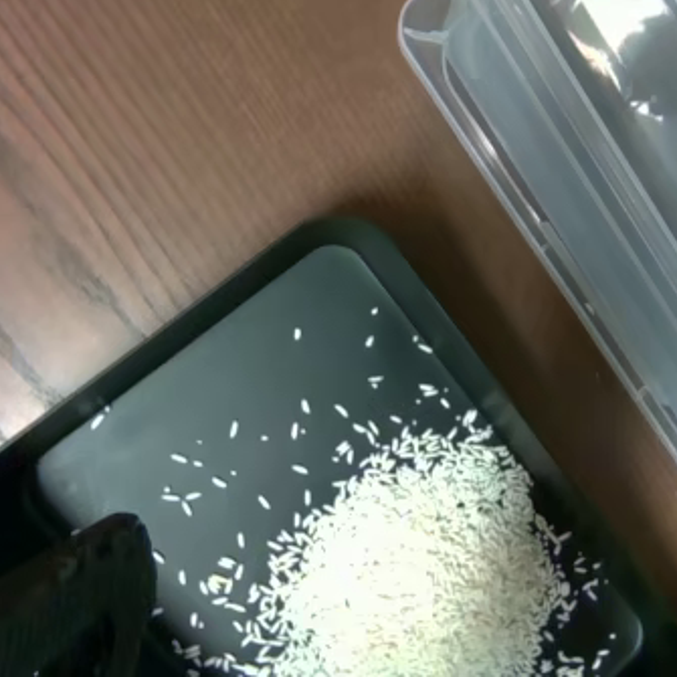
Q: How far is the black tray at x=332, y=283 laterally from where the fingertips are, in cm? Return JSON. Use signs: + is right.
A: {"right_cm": -4.5}
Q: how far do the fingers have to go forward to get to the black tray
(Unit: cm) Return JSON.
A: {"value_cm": 19.0}
